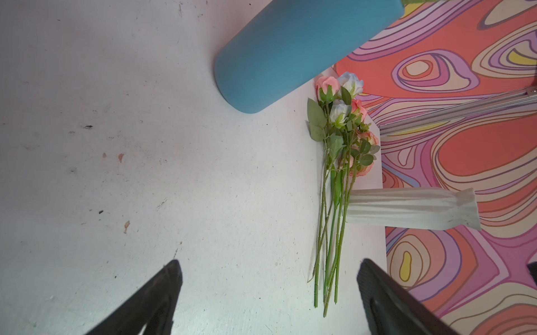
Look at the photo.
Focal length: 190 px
Suppose someone insists the blue vase located at (301, 35) is not farther from the camera than the white vase located at (435, 208). Are they right or wrong?
right
If the white vase located at (435, 208) were moved slightly leftward in the frame, would it get farther from the blue vase located at (301, 35) in the image?
no
If the photo is cropped starting at the lower edge, would the white vase located at (435, 208) be removed before the blue vase located at (301, 35)?
yes
A horizontal scan of the image sees the pink rose located at (325, 80) before the white vase located at (435, 208). At which edge, right or left, does the scan finish?
right
If the pink rose located at (325, 80) were picked up and set down right beside the blue vase located at (301, 35), would it have moved mostly toward the camera or away from the camera?
toward the camera
